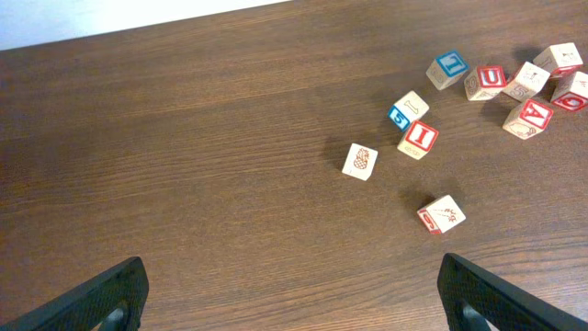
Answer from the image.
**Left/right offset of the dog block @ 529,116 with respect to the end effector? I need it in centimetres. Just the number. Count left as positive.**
-27.2

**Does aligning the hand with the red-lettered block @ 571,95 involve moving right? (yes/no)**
Yes

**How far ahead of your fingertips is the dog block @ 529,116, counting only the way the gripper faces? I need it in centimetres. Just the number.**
26.1

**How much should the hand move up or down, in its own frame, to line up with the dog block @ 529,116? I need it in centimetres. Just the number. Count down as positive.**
2.6

